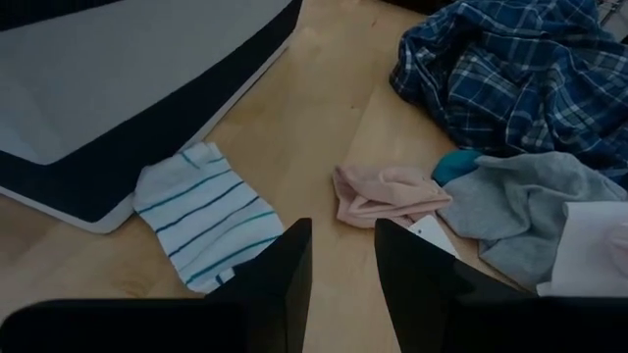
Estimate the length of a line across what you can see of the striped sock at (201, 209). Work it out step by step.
Physical size ≈ 7.9 cm
Edges: (161, 245), (240, 177)
Apparent size = √((240 - 161)² + (245 - 177)²) = 104 px
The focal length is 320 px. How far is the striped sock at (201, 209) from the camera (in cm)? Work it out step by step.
Depth = focal length × physical size / apparent size = 320 × 7.9 / 104 = 24.3 cm
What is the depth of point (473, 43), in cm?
35.8
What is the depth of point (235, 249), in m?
0.223
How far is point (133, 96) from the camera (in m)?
0.170
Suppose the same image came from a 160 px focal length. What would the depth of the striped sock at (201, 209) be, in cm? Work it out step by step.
Depth = focal length × physical size / apparent size = 160 × 7.9 / 104 = 12.2 cm
